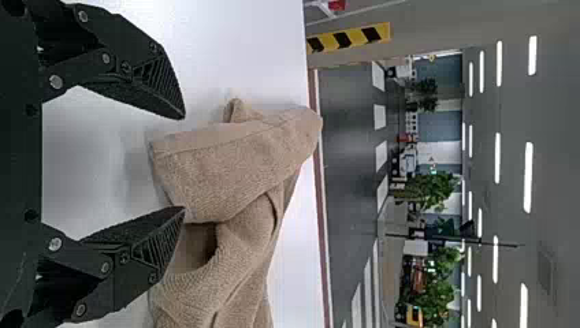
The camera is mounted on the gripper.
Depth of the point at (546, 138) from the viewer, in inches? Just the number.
177.4
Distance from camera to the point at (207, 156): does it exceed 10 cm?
yes
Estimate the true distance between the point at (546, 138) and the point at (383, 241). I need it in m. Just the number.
3.634
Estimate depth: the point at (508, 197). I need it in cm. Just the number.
650.1
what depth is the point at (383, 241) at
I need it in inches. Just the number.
267.7
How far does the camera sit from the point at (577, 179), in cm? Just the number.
361.9
